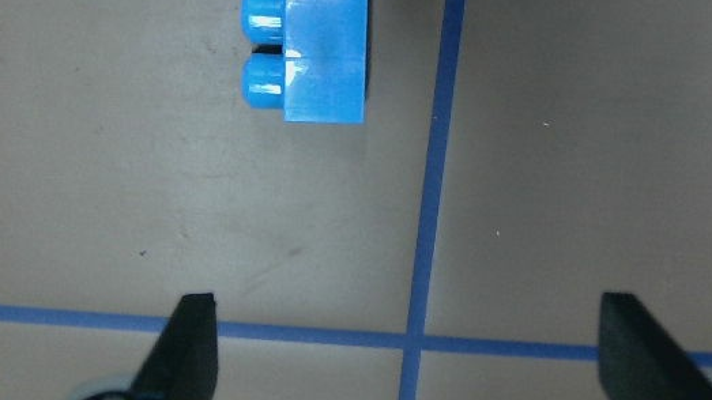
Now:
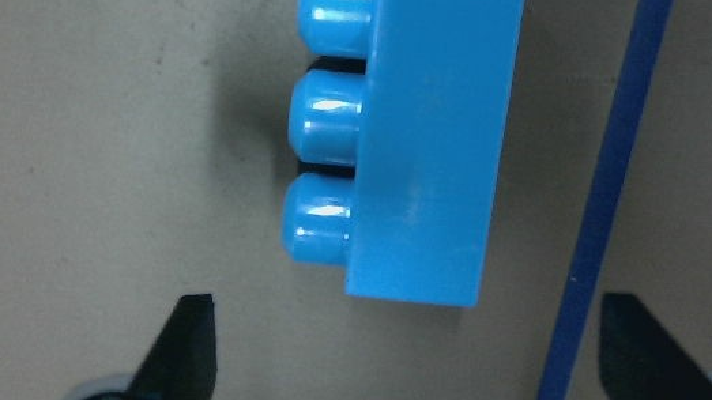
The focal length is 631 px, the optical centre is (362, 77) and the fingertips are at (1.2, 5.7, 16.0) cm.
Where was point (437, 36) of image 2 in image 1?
out of view
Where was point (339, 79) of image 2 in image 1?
out of view
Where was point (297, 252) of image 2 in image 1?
[251, 100]
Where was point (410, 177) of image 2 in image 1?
[314, 46]
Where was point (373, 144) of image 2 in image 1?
[291, 28]
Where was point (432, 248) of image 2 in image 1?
[332, 88]
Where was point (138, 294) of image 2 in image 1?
[152, 149]
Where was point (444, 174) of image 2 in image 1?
[335, 43]
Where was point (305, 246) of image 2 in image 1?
[256, 96]
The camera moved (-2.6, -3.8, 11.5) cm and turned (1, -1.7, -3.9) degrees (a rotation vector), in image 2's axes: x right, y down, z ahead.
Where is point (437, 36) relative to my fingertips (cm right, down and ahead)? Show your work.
Match in image 1: out of view, so can't triangulate
Depth by eye ≈ 16.3 cm
Right of the camera = (x - centre x) × depth / focal length = (437 - 362) × 16.3 / 631 = 1.9 cm
Down from the camera = (y - centre y) × depth / focal length = (36 - 77) × 16.3 / 631 = -1.1 cm
Offset = (right, down, depth) - fingertips = (1.9, -1.1, 16.3) - (1.2, 5.7, 16.0) = (0.7, -6.8, 0.3) cm
Between the fingers? no
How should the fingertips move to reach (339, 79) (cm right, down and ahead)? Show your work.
Match in image 1: out of view, so can't triangulate
Depth by eye ≈ 17.7 cm
Right of the camera = (x - centre x) × depth / focal length = (339 - 362) × 17.7 / 631 = -0.6 cm
Down from the camera = (y - centre y) × depth / focal length = (79 - 77) × 17.7 / 631 = 0.1 cm
Offset = (right, down, depth) - fingertips = (-0.6, 0.1, 17.7) - (1.2, 5.7, 16.0) = (-1.8, -5.6, 1.7) cm
Between the fingers? no
